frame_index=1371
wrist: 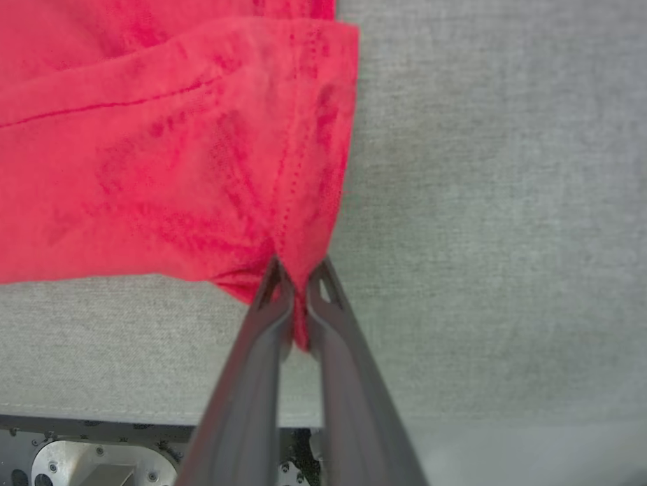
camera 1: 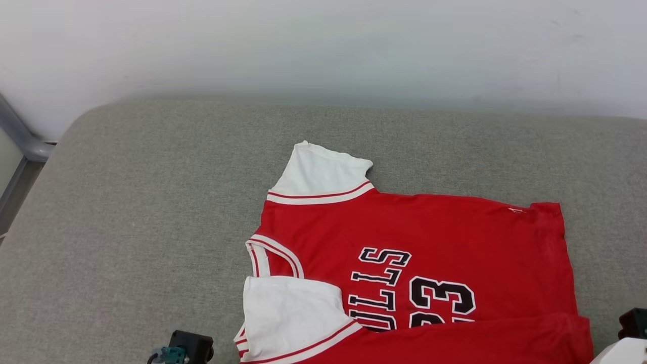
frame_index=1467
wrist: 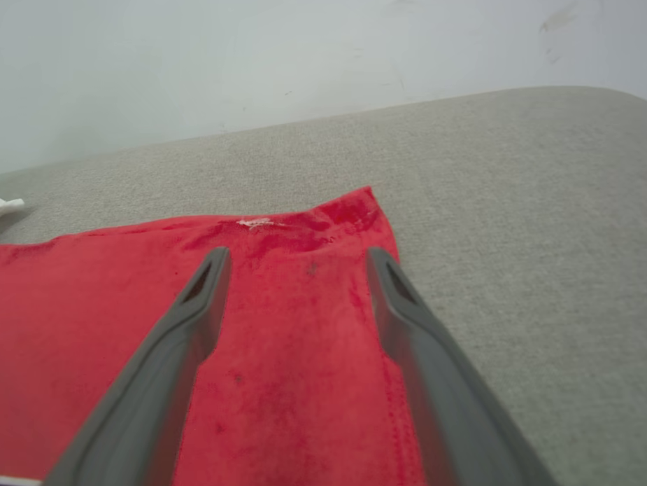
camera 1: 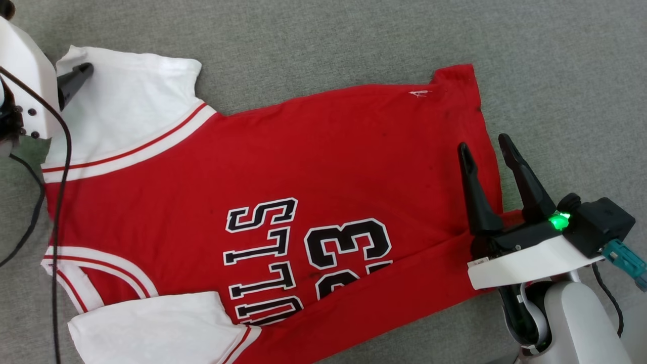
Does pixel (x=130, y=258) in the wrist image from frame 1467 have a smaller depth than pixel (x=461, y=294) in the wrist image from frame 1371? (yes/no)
no
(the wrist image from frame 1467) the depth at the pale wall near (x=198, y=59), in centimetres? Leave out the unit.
44.5
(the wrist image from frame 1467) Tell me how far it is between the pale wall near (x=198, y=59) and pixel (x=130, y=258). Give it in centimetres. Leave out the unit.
37.0
